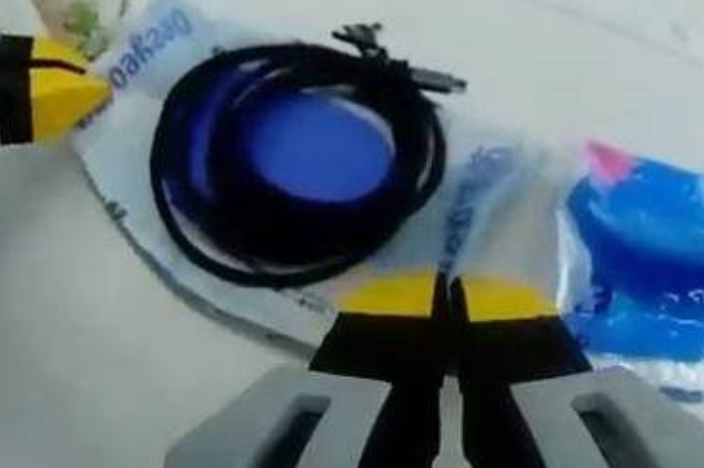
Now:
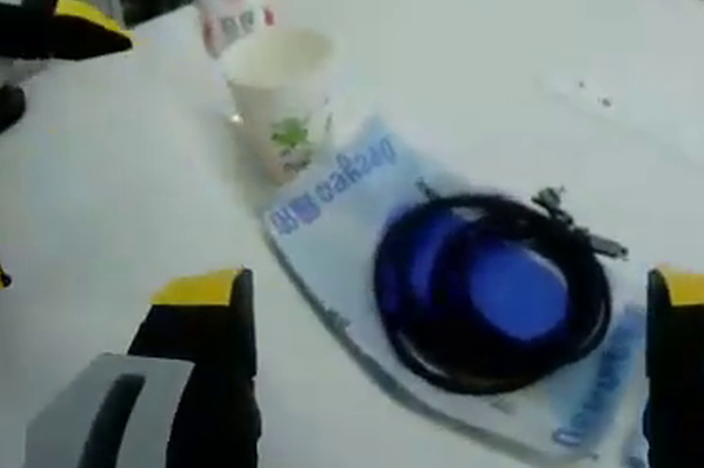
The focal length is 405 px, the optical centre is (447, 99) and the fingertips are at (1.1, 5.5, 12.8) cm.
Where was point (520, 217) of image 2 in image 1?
[321, 60]
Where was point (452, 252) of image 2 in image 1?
[230, 109]
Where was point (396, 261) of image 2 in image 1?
[172, 132]
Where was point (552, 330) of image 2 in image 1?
[372, 193]
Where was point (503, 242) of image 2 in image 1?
[302, 92]
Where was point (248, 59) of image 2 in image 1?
out of view
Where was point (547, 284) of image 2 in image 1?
[365, 137]
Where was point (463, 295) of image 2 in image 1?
[243, 158]
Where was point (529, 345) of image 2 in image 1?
[341, 213]
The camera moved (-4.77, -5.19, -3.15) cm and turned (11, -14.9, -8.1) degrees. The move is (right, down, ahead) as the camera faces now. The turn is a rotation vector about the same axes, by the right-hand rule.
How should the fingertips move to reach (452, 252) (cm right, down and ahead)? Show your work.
Match in image 1: (230, 109)
Lens distortion: too large to triangulate
Depth by eye ≈ 19.1 cm
Right of the camera ≈ 0.2 cm
Down from the camera ≈ 7.6 cm
From the fingertips = (right, down, depth) - fingertips = (0.2, 7.6, 19.1) - (1.1, 5.5, 12.8) = (-0.9, 2.1, 6.3) cm
Between the fingers? no
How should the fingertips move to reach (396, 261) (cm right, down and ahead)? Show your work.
Match in image 1: (172, 132)
Lens distortion: too large to triangulate
Depth by eye ≈ 18.6 cm
Right of the camera ≈ -2.5 cm
Down from the camera ≈ 8.0 cm
From the fingertips = (right, down, depth) - fingertips = (-2.5, 8.0, 18.6) - (1.1, 5.5, 12.8) = (-3.6, 2.5, 5.8) cm
Between the fingers? no
